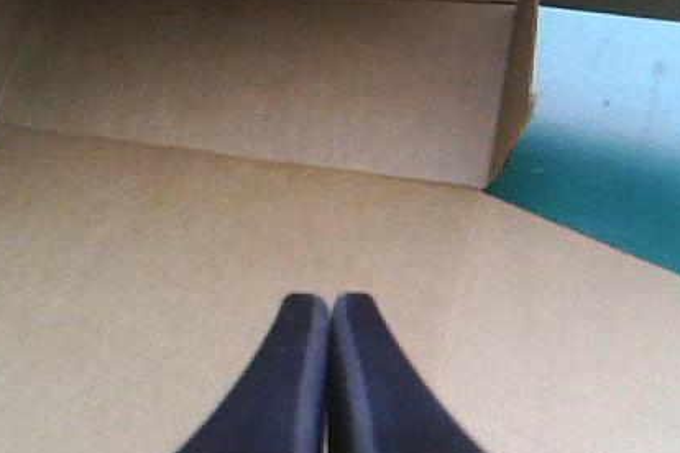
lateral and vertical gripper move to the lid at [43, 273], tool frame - 12.4 centimeters left; 11.1 centimeters down
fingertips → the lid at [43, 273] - 27.0 centimeters
